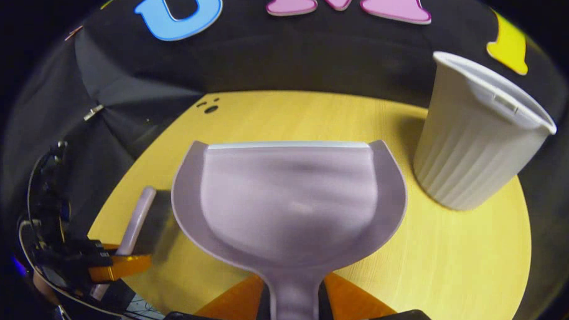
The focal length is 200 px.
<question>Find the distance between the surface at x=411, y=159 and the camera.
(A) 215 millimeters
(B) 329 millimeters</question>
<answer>(B)</answer>
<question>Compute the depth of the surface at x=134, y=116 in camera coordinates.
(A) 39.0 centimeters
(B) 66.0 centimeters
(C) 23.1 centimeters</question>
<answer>(B)</answer>
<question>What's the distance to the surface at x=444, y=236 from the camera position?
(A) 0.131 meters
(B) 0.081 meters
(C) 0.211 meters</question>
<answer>(C)</answer>
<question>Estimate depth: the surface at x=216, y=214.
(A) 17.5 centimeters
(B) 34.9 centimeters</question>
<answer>(A)</answer>
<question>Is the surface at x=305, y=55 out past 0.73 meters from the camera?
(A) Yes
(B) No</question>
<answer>(B)</answer>
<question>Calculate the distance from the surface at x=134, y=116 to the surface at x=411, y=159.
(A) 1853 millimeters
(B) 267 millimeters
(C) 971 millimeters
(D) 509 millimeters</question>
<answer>(C)</answer>
